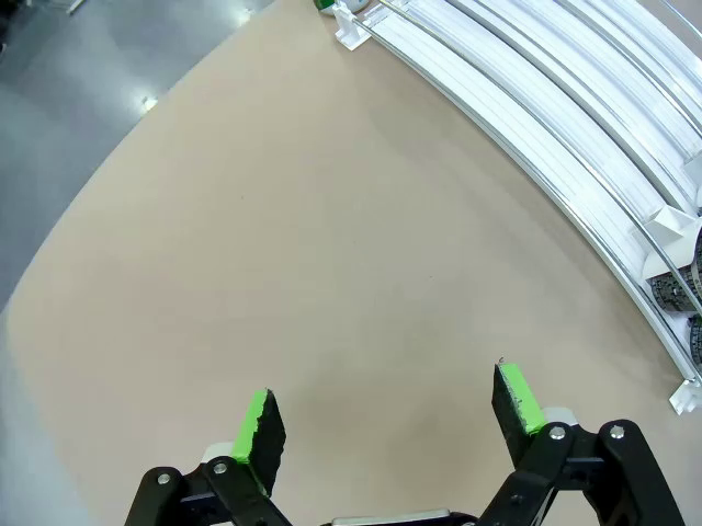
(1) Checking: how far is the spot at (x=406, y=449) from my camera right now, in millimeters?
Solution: roughly 237 millimeters
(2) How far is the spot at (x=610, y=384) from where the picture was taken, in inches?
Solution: roughly 8.4 inches
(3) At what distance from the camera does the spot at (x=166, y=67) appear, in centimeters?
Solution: roughly 143.9 centimeters
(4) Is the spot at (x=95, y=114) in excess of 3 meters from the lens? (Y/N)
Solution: N
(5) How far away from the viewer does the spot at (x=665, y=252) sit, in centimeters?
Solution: roughly 18.6 centimeters
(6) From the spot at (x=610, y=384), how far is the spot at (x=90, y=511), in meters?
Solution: roughly 0.473 meters
